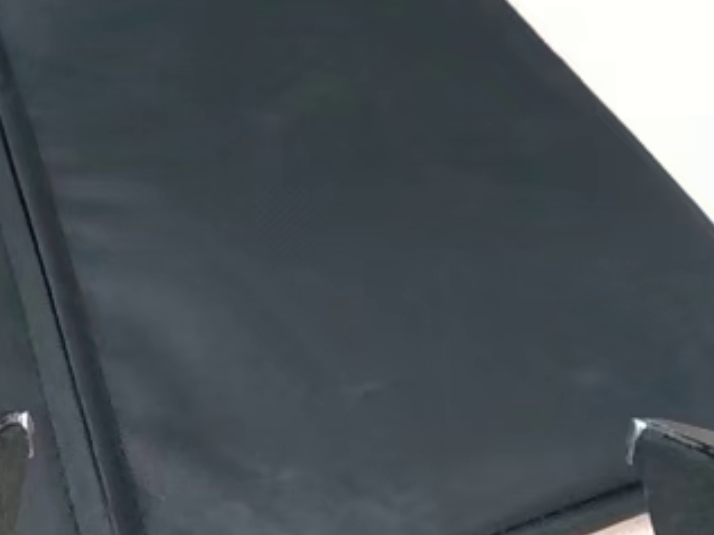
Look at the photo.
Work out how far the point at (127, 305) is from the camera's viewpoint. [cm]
Approximately 21.7 centimeters.

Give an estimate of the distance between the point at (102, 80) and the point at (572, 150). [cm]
Approximately 14.5 centimeters.

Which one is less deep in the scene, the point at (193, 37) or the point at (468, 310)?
The point at (468, 310).

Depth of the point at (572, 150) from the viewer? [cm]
Approximately 27.4 centimeters.

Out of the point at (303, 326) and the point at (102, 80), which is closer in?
The point at (303, 326).

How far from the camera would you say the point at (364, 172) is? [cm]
Approximately 25.8 centimeters.

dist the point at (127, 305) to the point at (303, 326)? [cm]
Approximately 4.4 centimeters.

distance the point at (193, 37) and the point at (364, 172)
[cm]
Approximately 8.3 centimeters.

